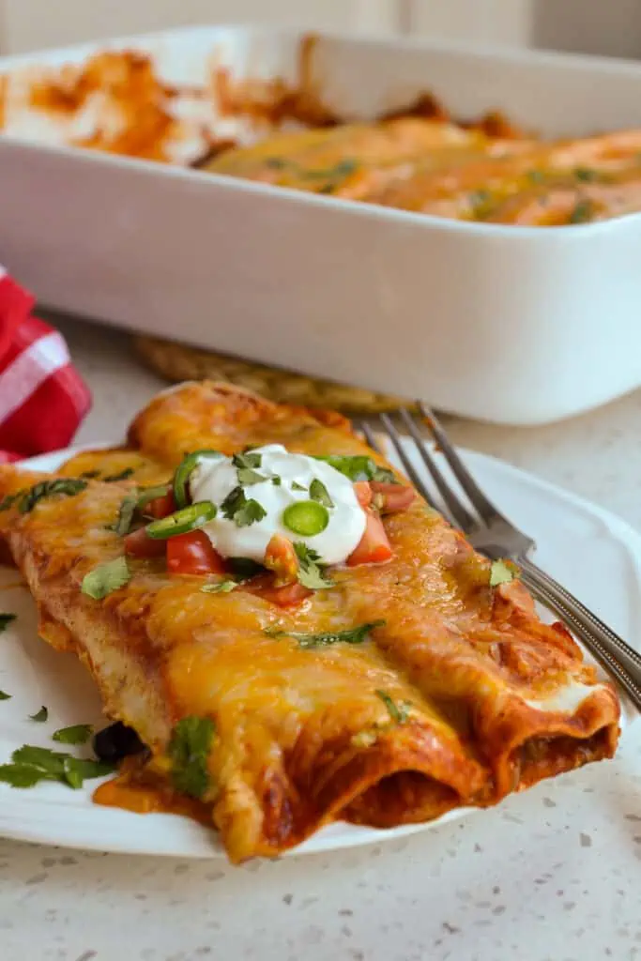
Tell me the actual length of the sliced jalapeno ring at column 182, row 521.
Best guess, 1.8 cm.
How long does the sour cream dollop measure from end to end?
Around 4.5 cm long.
Give me a length estimate for the chopped cilantro garnish at column 328, row 635.
close to 2.7 cm
The diced tomato piece at column 276, row 592 — how long is it?
Roughly 1.6 cm.
